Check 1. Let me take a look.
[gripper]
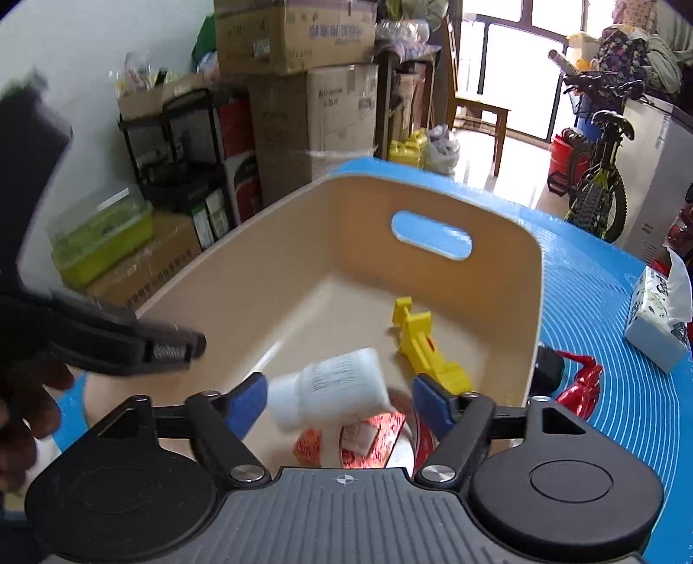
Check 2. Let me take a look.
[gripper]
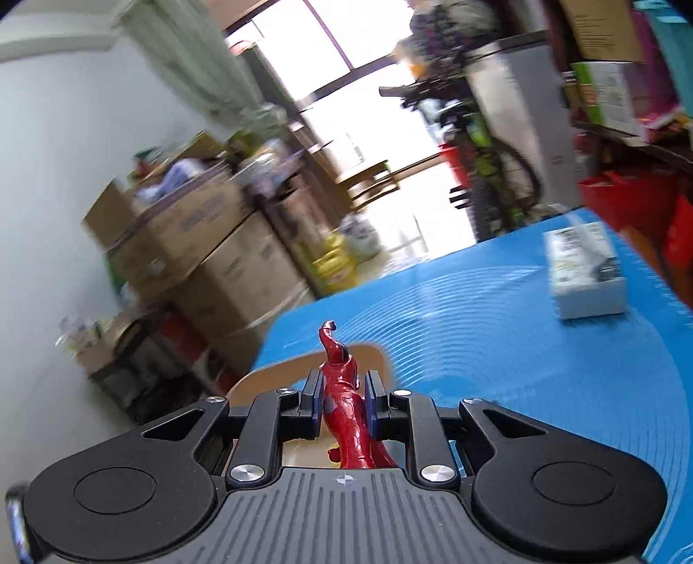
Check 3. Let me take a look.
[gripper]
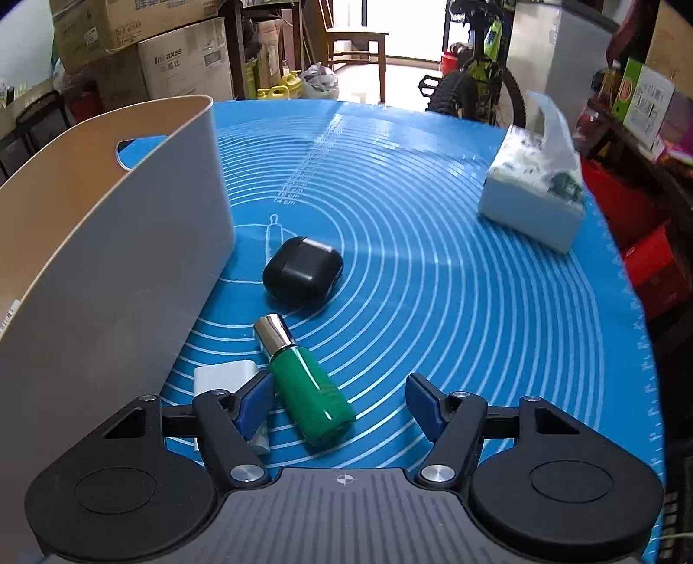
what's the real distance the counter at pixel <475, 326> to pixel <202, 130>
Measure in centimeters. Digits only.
19.7
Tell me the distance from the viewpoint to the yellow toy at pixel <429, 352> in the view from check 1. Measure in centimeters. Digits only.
24.8
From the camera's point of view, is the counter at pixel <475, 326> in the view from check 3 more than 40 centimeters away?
No.
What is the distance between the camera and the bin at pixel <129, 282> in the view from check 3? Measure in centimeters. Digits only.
11.8
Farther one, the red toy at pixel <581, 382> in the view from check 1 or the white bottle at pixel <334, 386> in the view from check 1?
red toy
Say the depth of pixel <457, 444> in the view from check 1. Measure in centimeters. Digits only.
6.8
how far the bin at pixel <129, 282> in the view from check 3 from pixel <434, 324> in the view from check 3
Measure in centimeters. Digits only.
16.9
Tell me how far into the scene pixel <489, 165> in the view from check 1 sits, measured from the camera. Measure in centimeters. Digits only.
177.3
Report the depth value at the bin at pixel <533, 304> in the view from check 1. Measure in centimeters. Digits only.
18.0
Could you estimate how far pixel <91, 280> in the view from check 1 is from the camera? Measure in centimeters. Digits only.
68.0
